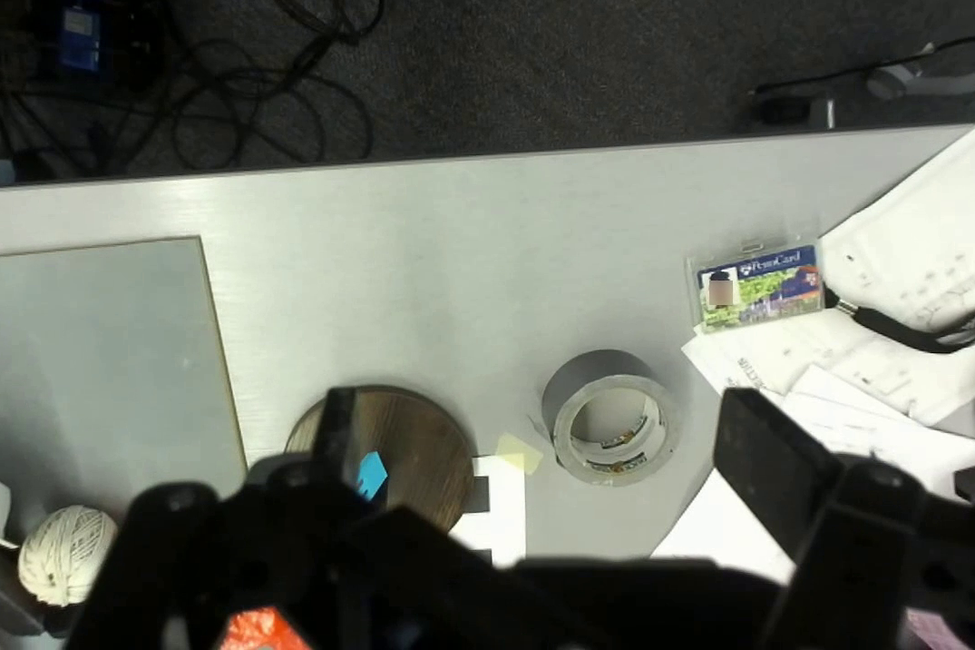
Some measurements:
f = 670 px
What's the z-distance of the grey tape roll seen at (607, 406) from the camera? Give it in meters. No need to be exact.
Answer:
0.57
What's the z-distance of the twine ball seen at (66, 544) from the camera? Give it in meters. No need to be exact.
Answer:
0.55
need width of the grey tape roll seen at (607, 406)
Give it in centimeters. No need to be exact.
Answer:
10
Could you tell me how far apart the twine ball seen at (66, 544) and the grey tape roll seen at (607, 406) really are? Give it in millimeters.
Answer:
464
